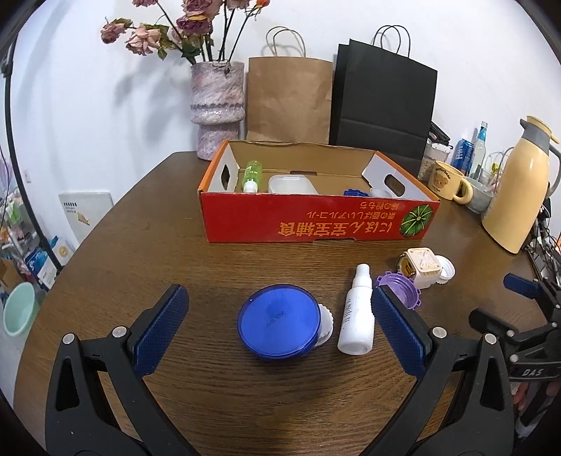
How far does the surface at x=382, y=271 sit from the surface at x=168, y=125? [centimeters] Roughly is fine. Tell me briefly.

About 63 centimetres apart.

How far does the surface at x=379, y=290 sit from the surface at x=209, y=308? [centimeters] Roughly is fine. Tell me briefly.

About 15 centimetres apart.

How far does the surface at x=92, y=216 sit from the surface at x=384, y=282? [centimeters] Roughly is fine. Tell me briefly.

About 105 centimetres apart.

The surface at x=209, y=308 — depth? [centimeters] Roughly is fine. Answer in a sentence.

Its depth is about 18 centimetres.

